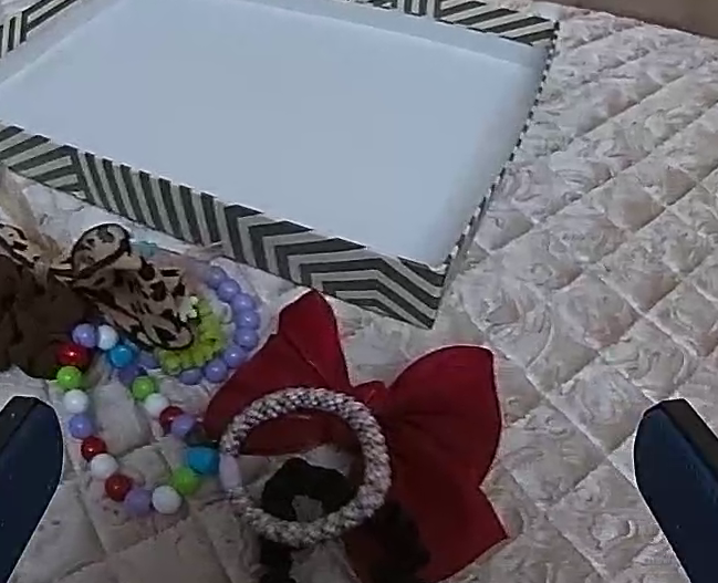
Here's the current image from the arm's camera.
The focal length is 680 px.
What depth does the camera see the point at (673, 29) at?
46.8 centimeters.
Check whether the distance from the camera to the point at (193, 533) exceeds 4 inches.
Yes.
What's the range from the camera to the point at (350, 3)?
42.6 centimeters.
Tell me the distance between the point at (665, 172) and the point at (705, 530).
30.4 centimeters.
